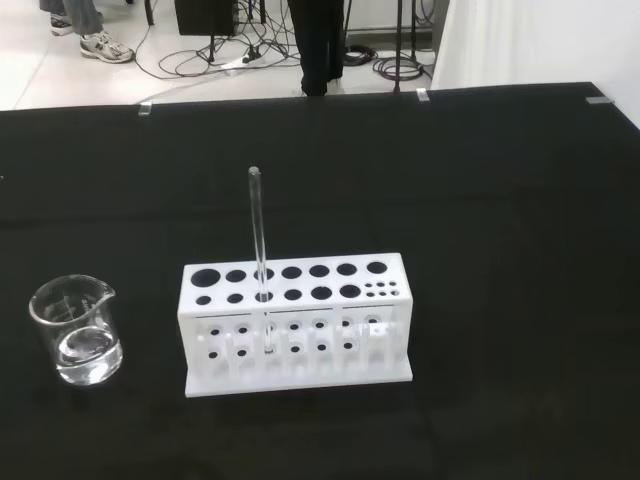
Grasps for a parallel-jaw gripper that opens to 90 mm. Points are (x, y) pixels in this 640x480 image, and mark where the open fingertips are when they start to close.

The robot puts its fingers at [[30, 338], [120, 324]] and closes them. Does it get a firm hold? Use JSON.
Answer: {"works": true}

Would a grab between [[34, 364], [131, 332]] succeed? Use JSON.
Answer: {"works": false, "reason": "slips"}

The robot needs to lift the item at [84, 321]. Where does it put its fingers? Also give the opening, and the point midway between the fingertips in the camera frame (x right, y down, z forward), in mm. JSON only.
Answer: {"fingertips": [[30, 336], [124, 301]], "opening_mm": 90, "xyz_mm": [-240, 77, 607]}

